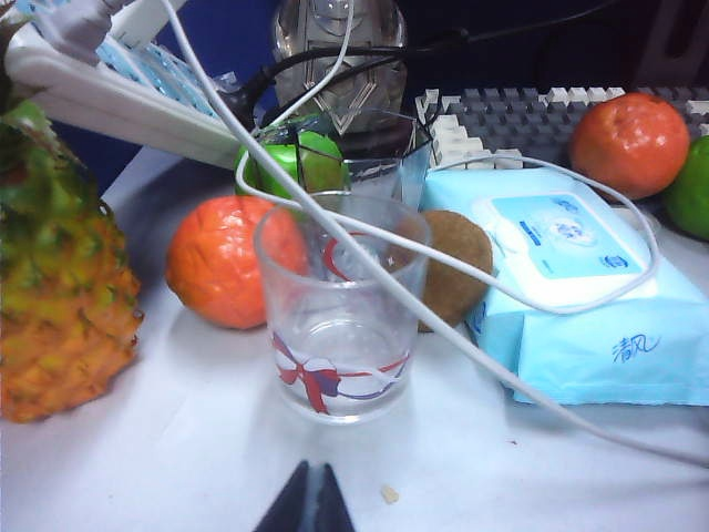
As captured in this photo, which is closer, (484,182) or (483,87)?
(484,182)

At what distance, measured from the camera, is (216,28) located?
0.495 meters

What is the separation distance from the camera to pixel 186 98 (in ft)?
1.145

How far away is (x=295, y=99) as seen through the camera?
0.427 metres

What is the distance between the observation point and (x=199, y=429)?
0.804 ft

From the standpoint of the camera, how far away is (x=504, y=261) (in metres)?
0.288

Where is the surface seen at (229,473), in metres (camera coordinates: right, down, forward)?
(-0.060, 0.093, 0.227)

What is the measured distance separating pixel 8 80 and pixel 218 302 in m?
0.132

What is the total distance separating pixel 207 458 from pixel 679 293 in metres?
0.259

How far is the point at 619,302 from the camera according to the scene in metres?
0.264

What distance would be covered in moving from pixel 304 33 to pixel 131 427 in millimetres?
327

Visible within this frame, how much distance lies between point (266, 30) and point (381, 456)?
1.432ft

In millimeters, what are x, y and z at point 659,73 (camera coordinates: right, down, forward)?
(295, -194, 505)

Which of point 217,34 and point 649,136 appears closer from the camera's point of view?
point 649,136

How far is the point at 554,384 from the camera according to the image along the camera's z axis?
0.239 m

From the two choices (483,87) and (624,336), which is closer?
(624,336)

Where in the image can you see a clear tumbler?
(338, 305)

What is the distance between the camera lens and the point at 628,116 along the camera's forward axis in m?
0.345
